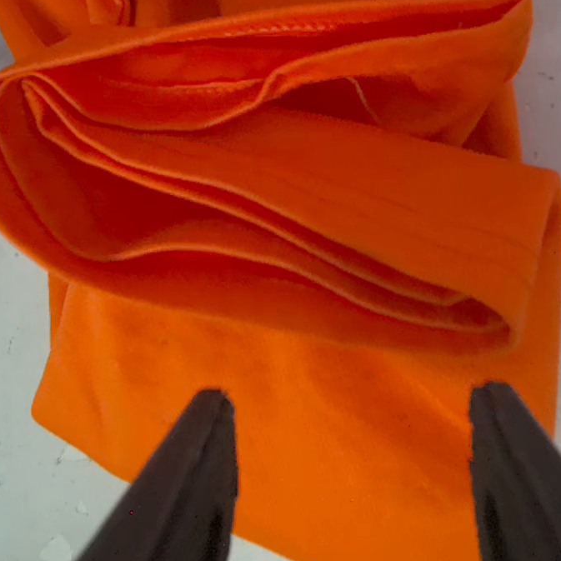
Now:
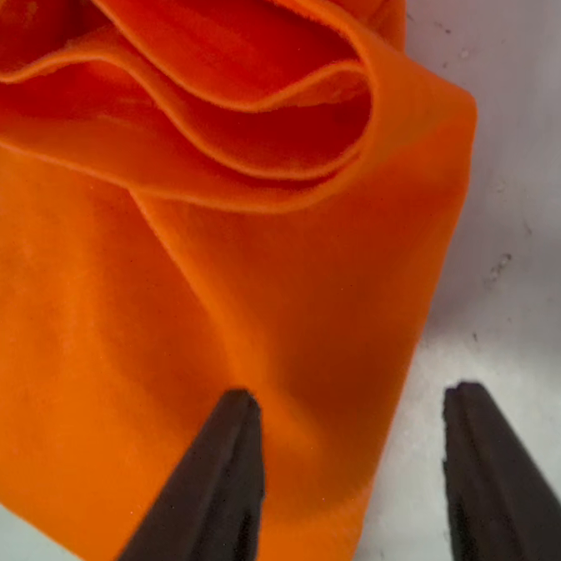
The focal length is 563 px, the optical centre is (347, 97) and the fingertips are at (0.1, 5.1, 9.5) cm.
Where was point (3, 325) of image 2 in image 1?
[218, 384]
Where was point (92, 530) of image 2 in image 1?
[322, 544]
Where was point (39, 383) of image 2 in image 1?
[259, 426]
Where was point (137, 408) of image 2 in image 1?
[352, 434]
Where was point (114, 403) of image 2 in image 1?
[332, 432]
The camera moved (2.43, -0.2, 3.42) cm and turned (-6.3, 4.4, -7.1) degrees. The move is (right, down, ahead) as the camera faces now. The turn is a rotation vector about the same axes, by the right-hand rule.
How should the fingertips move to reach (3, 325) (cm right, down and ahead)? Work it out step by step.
In image 1: (218, 384)
Lens distortion: small
With the camera's turn undone = (218, 384) rotated by (6.3, -4.4, 7.1) degrees = (149, 295)
Disparity in x = 149 - 3 = 146 px
Pixels from centre = 149 - 347 = -198 px
Depth = (focal length * move right - pixels from centre * move ahead) / disparity = (563 * 2.43 - (-198) * 3.42) / 146 = (1368.09 - (-677.16)) / 146 = 2045.25 / 146 = 14.0 cm
Right of the camera ~ -8.6 cm
Down from the camera ~ 5.3 cm
Offset = (right, down, depth) - fingertips = (-8.6, 5.3, 14.0) - (0.1, 5.1, 9.5) = (-8.7, 0.2, 4.5) cm
Would the fingertips close on that exact spot? no
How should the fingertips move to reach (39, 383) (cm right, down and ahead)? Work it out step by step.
In image 1: (259, 426)
Lens distortion: small
With the camera's turn undone = (259, 426) rotated by (6.3, -4.4, 7.1) degrees = (185, 337)
Disparity in x = 185 - 39 = 146 px
Pixels from centre = 185 - 347 = -162 px
Depth = (focal length * move right - pixels from centre * move ahead) / disparity = (563 * 2.43 - (-162) * 3.42) / 146 = (1368.09 - (-554.04)) / 146 = 1922.13 / 146 = 13.2 cm
Right of the camera ~ -7.2 cm
Down from the camera ~ 6.3 cm
Offset = (right, down, depth) - fingertips = (-7.2, 6.3, 13.2) - (0.1, 5.1, 9.5) = (-7.3, 1.2, 3.7) cm
Would the fingertips close on that exact spot? no
